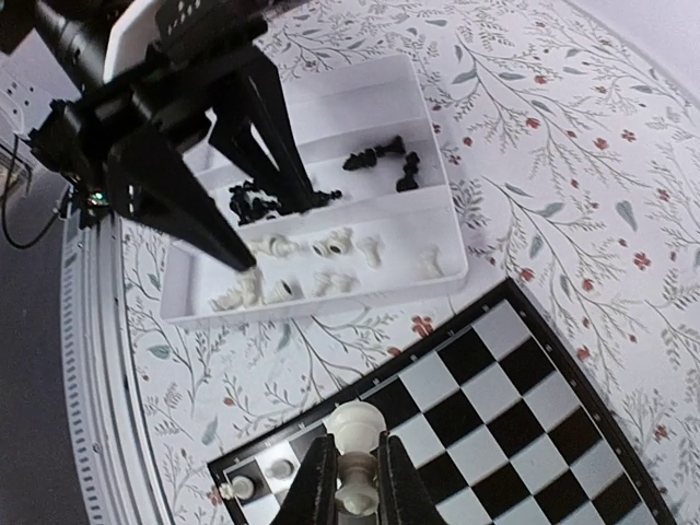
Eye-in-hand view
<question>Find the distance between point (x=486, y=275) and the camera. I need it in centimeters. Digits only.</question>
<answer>28.4</answer>
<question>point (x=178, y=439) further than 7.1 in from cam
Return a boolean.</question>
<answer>true</answer>
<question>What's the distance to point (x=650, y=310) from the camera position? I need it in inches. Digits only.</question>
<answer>9.2</answer>
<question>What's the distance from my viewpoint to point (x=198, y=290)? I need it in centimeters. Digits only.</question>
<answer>34.3</answer>
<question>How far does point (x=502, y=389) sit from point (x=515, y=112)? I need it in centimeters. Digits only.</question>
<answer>27.3</answer>
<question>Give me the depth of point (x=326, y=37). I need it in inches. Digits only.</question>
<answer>18.5</answer>
